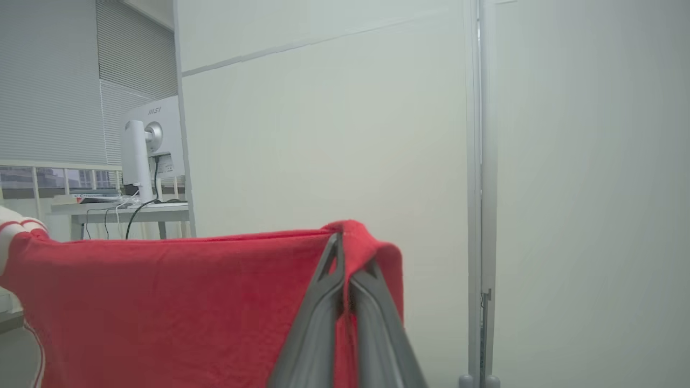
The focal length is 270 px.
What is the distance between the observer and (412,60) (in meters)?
0.697

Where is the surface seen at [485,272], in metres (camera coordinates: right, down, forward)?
(0.368, 0.148, 0.698)

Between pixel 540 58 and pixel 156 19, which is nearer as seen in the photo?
pixel 540 58

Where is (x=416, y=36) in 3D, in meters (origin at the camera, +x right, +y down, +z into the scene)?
(0.186, -0.470, 0.688)

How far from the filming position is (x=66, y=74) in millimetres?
1884

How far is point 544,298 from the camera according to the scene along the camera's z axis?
2.158ft

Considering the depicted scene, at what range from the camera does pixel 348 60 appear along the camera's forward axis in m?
0.747

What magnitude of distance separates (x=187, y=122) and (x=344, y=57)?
60.8cm

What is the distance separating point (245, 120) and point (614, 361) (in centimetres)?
121.8

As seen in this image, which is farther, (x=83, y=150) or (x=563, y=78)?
(x=83, y=150)

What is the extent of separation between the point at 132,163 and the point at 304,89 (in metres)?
0.918

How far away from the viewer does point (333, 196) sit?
2.637 ft

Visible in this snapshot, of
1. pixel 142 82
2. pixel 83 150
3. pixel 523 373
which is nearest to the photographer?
pixel 523 373

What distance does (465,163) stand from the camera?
0.684 m

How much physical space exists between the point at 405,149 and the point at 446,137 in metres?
0.107

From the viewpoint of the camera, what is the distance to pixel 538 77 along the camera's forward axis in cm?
61.5

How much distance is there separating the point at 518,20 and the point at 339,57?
0.452m

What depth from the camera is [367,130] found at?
751 mm

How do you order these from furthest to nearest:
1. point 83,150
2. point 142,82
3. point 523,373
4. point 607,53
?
point 142,82 → point 83,150 → point 523,373 → point 607,53

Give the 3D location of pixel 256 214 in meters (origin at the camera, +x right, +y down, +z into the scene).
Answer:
(-0.295, -0.006, 0.893)

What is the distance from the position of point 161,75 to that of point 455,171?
3.114 m

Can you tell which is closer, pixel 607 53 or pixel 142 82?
pixel 607 53

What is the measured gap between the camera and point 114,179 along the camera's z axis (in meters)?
2.196
